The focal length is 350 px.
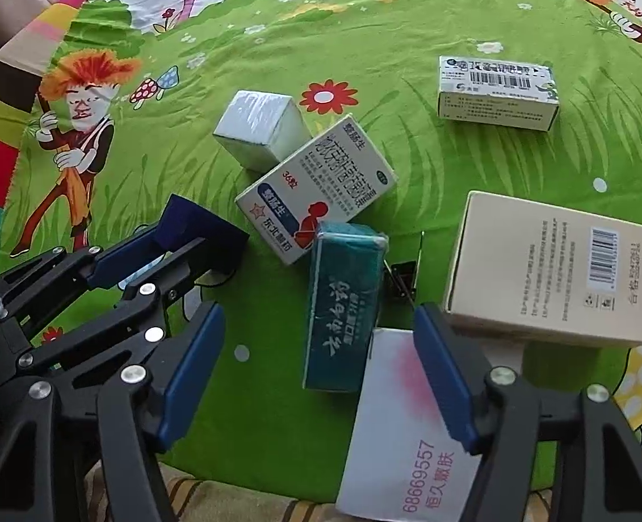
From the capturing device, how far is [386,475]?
126mm

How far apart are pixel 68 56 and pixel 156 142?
212 mm

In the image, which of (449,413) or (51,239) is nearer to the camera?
(449,413)

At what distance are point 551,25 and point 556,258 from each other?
221 mm

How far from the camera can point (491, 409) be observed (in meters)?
0.070

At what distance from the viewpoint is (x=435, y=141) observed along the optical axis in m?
0.193

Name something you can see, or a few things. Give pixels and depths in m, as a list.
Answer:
- white-blue carton [315, 195]: 0.158 m
- white-pink box [406, 434]: 0.128 m
- large cream box [553, 269]: 0.113 m
- teal box [343, 309]: 0.137 m

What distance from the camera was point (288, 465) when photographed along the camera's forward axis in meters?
0.169

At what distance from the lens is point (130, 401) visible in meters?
0.067

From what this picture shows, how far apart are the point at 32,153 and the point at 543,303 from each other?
442 millimetres

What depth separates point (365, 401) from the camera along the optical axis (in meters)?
0.137

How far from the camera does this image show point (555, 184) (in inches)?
6.52

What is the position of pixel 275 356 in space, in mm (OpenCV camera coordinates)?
(-25, 53, 187)

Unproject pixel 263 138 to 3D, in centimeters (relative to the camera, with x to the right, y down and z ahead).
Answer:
(-3.0, -6.3, 17.2)

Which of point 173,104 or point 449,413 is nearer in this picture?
point 449,413

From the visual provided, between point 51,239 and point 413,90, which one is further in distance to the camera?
point 51,239

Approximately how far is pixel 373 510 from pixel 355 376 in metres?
0.065

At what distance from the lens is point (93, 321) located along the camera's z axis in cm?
11.1
